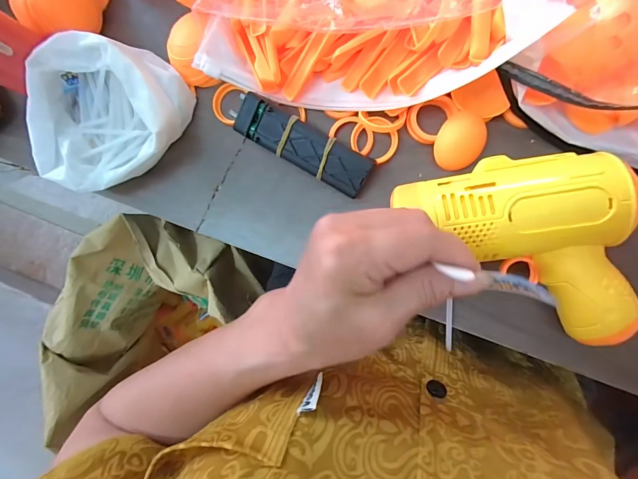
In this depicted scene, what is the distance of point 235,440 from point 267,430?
1.5 centimetres

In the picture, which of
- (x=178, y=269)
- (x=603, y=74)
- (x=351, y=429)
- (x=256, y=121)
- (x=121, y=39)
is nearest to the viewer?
(x=351, y=429)

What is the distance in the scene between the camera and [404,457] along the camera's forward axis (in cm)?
16.7

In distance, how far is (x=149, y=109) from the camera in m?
0.264

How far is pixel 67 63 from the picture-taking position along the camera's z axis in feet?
0.867

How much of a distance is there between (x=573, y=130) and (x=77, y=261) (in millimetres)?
615

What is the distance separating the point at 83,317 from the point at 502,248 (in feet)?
2.013

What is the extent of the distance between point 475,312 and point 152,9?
1.298 ft

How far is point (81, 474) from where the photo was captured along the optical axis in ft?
0.650

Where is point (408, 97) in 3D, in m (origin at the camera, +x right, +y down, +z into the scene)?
(0.064, -0.101, 0.250)

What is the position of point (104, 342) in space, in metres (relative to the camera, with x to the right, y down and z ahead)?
(-0.366, 0.175, 0.597)

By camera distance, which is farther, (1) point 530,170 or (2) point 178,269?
(2) point 178,269

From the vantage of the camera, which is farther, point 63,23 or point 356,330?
point 63,23

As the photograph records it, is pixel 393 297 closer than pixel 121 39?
Yes

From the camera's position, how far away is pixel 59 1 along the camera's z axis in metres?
0.277

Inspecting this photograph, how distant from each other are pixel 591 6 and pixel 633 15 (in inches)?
0.81

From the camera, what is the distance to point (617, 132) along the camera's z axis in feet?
0.783

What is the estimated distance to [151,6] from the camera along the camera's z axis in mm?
334

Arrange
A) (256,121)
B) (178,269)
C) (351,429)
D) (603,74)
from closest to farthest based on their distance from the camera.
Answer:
(351,429) → (603,74) → (256,121) → (178,269)

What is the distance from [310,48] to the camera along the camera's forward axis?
10.18 inches

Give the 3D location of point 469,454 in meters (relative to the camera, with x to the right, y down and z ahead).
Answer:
(0.074, 0.106, 0.173)

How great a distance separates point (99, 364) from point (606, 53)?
74.3 centimetres

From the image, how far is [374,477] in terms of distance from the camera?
0.158 meters
